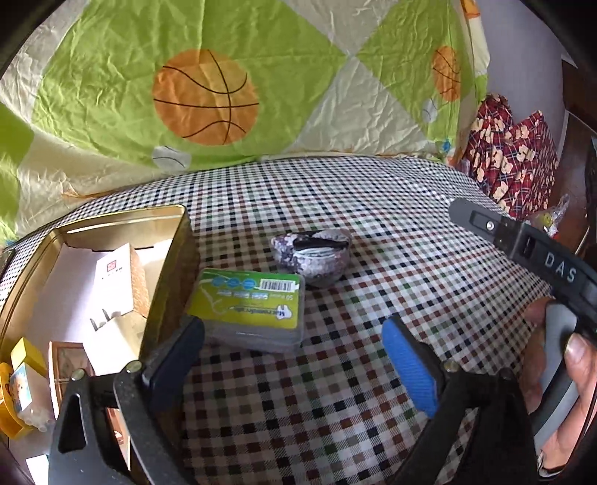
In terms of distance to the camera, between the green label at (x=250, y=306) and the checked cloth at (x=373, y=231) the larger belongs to the checked cloth.
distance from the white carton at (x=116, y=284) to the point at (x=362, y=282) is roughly twenty centimetres
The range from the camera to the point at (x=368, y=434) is ten centimetres.
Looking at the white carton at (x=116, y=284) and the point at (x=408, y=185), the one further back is the point at (x=408, y=185).
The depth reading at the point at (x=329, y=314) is sixteen centimetres.
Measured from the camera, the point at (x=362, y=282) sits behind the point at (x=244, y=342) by five centimetres.
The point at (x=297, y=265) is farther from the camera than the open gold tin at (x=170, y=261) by four centimetres.
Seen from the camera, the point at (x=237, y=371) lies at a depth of thirteen centimetres.
